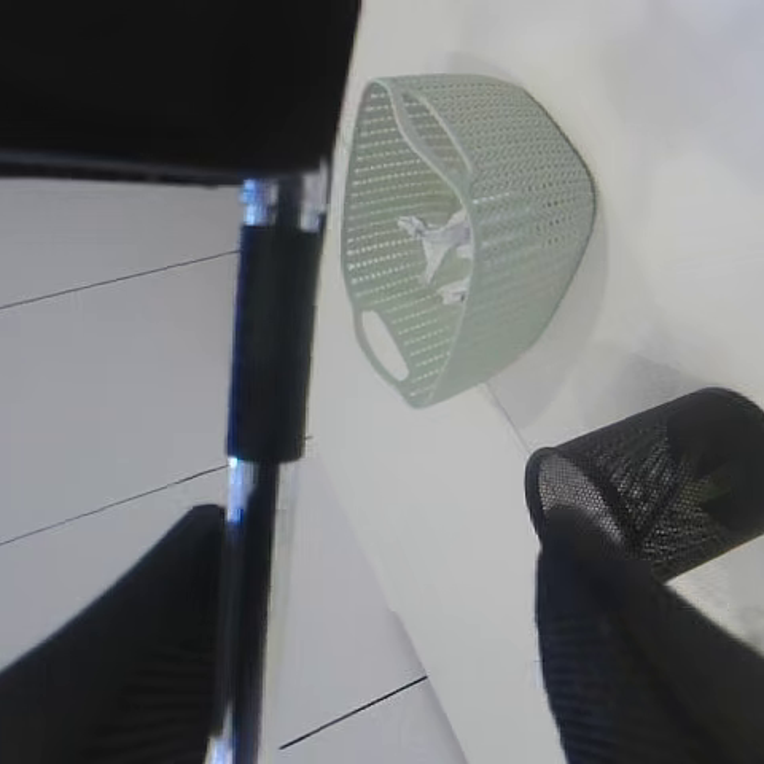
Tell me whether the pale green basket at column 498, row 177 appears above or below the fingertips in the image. above
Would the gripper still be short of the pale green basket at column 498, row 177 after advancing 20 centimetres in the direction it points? yes
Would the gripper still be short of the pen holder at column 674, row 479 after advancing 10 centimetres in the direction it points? yes
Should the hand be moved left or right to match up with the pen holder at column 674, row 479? right
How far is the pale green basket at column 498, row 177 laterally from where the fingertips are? 2.5 inches to the right
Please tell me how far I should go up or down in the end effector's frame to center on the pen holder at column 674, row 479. 4.3 inches down
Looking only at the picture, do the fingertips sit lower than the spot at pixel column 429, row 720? no
